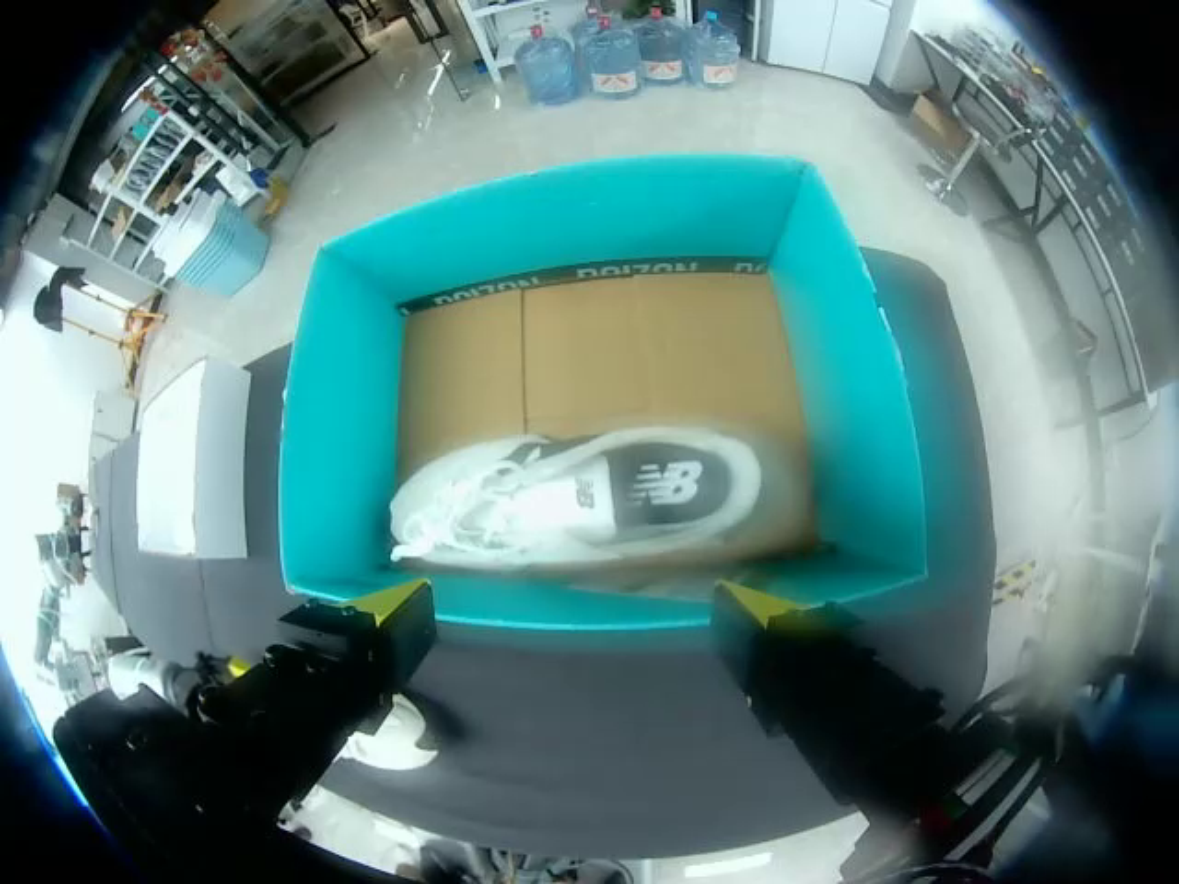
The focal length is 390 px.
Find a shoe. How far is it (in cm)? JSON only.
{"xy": [518, 501], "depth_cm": 24.5}
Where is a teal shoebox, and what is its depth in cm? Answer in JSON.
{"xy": [653, 210], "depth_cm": 26.1}
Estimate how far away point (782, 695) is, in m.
0.061
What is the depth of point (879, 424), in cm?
18.8
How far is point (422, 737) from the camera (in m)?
0.301
